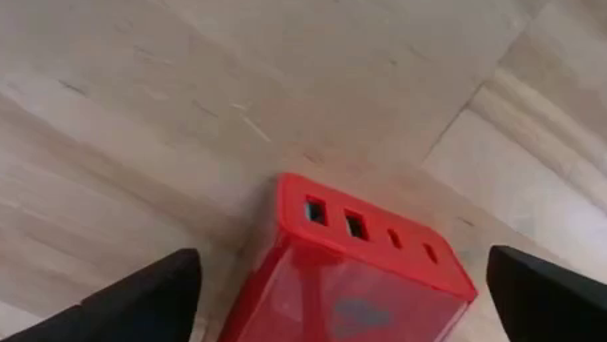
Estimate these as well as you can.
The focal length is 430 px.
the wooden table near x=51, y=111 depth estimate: 0.097 metres.
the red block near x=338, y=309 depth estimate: 0.086 metres.
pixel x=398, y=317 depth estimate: 0.087 metres.
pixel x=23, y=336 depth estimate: 0.062 metres.
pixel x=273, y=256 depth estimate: 0.082 metres.
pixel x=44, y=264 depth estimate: 0.113 metres.
